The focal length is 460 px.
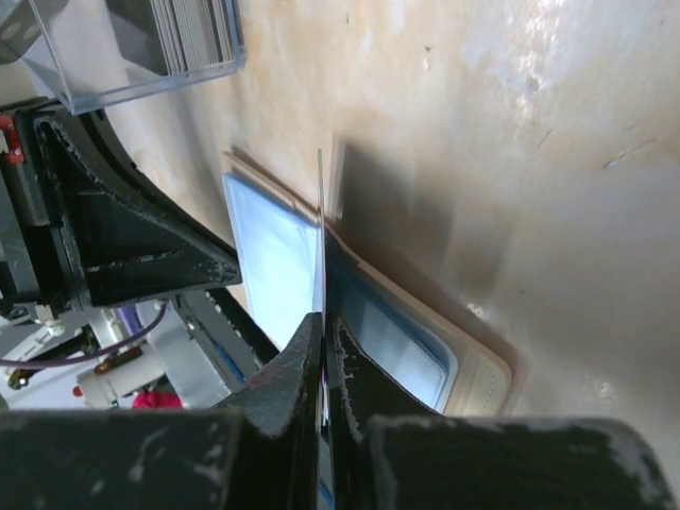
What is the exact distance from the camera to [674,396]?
0.290ft

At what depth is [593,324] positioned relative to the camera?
0.097 meters

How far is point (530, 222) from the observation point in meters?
0.100

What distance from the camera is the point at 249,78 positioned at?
0.178 m

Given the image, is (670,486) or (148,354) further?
(148,354)

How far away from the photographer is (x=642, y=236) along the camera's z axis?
0.268ft

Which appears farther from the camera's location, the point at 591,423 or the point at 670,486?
the point at 670,486

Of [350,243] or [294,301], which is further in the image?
[294,301]

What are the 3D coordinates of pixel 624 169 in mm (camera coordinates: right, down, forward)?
(50, -15, 80)

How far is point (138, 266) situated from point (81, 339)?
4.437 ft

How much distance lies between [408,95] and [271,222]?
94 mm

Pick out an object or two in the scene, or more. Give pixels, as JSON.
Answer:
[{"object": "long clear plastic box", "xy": [142, 54]}]

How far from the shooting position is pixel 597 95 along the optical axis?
79mm

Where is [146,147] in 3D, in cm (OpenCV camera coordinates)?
(-15.3, -8.5, 36.0)

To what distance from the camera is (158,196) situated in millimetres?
246

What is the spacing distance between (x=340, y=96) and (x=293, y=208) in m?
0.060

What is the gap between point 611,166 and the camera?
0.081 metres

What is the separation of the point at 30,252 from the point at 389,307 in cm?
17.1
